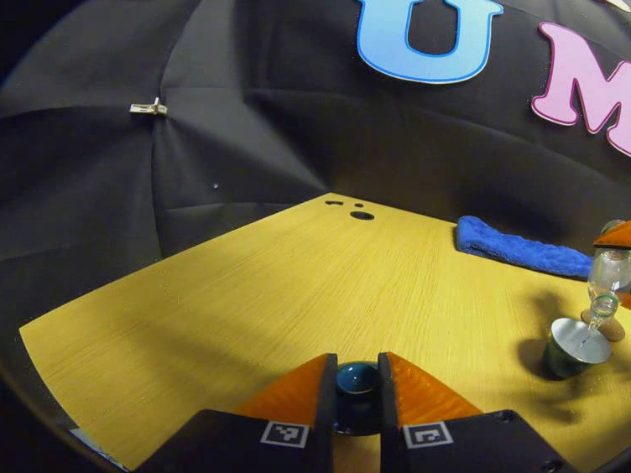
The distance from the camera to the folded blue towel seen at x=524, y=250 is 437 mm.
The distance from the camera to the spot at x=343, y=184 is 687 mm.
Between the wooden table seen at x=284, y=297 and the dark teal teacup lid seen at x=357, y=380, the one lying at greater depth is the wooden table.
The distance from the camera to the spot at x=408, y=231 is 534 mm.
